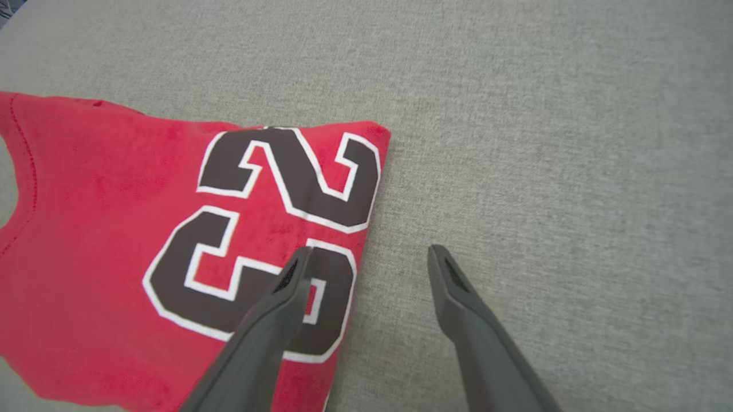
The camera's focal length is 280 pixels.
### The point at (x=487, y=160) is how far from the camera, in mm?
122

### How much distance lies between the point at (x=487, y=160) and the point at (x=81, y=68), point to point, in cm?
34.2

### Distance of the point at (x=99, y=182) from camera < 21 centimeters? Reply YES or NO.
YES

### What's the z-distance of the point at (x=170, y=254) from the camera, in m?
0.101

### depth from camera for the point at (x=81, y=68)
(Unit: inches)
9.4

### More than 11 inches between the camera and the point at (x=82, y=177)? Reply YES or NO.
NO

